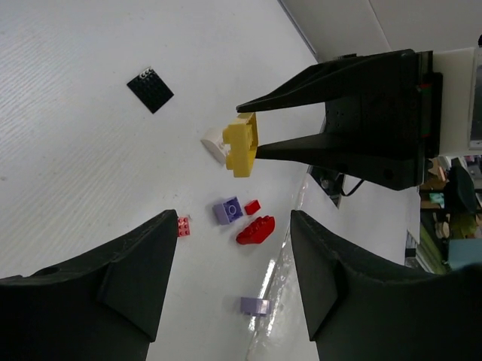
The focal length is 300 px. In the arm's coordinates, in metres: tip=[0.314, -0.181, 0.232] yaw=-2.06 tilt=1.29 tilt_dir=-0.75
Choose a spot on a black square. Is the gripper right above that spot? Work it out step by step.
Black square: at (149, 89)
Spot straight below the gripper: (96, 247)
Offset right in the image ≈ 0.035 m
Offset up in the image ≈ 0.206 m
Image right, in the arm's axes = (cos(yaw), sin(yaw)) = (cos(-2.06), sin(-2.06)) = (-0.470, -0.883)
Image up, in the arm's axes = (-sin(yaw), cos(yaw)) = (0.883, -0.470)
Move = offset right × image right + offset up × image up = 0.035 × (-0.470, -0.883) + 0.206 × (0.883, -0.470) = (0.165, -0.128) m
Goal = tip + move = (0.314, -0.181) + (0.165, -0.128) = (0.479, -0.309) m
Length of the move = √(0.165² + (-0.128)²) = 0.209 m
Lined up (within 0.02 m)? 0.209 ≥ 0.02, so no
